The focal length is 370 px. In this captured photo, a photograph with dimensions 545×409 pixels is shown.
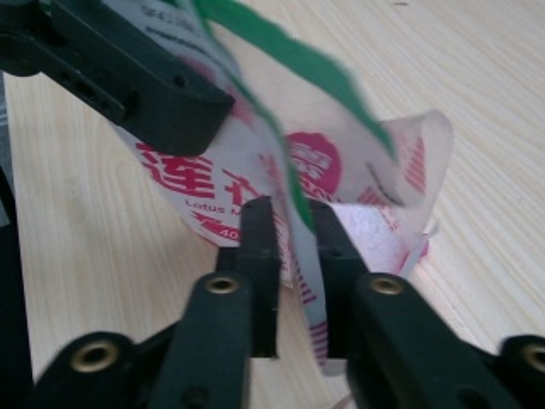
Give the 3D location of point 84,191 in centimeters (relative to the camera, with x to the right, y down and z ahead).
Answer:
(-12.8, -0.9, 24.2)

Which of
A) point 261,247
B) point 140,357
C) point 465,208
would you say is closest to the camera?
point 140,357

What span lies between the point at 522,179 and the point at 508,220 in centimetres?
3.9

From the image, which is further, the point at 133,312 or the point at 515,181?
the point at 515,181

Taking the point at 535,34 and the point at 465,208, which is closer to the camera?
the point at 465,208

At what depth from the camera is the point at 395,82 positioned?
1.027 feet

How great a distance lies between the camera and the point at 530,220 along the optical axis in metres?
0.247

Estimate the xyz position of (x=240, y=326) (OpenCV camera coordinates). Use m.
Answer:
(-0.005, 0.020, 0.060)

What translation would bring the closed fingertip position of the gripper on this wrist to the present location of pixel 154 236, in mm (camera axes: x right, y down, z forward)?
(-77, 11, 115)

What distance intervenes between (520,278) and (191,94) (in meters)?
0.221

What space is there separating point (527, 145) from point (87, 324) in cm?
32.1

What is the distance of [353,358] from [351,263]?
1.9cm

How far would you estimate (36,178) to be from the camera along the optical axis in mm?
247

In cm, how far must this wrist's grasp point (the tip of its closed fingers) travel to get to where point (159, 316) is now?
12.3

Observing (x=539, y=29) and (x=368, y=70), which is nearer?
(x=368, y=70)

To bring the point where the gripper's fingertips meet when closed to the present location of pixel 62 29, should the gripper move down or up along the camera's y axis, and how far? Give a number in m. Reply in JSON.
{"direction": "up", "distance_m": 0.056}

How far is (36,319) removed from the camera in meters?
0.197

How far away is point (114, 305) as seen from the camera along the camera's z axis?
0.667 ft

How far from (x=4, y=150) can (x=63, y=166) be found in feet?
3.376

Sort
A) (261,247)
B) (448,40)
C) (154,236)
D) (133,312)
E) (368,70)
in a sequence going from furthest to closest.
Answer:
(448,40), (368,70), (154,236), (133,312), (261,247)

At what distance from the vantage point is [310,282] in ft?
0.267

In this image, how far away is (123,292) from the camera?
20.8 cm

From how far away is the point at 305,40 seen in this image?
340 millimetres

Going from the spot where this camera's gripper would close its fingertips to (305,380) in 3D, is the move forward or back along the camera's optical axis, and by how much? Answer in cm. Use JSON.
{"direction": "forward", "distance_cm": 7.5}

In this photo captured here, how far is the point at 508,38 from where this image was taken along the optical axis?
35.4 centimetres

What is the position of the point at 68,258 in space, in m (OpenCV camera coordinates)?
(-0.124, 0.033, 0.217)
